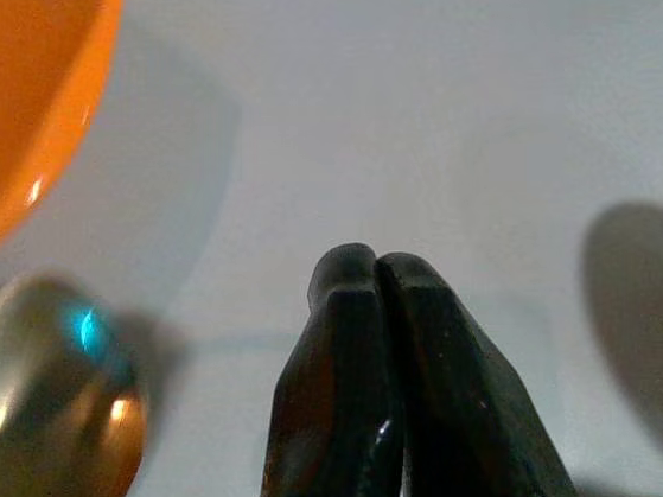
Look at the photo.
Query: Out of the surface at (190, 169) and the surface at (582, 223), which is closer in?
[A] the surface at (582, 223) [B] the surface at (190, 169)
Result: B
Query: Quick one: depth of the surface at (24, 469)?
[A] 120 mm [B] 229 mm
Result: A
Query: How much extra distance from the camera does the surface at (434, 199) have compared with the surface at (440, 343)?
[A] 136 mm [B] 247 mm
Result: A
Query: i need the depth for the surface at (454, 154)
[A] 90 mm [B] 218 mm [C] 339 mm [D] 141 mm
Result: B
Query: How far off is the surface at (214, 439) from whoever took this picture?
[A] 61 mm [B] 42 mm [C] 90 mm [D] 132 mm
Result: D
Query: what's the real distance the surface at (24, 469) to the surface at (440, 343)
[A] 113 mm [B] 59 mm
Result: A
Query: Please estimate how far the surface at (190, 169) lies from the surface at (434, 199).
[A] 66 mm [B] 99 mm [C] 223 mm [D] 148 mm
Result: B
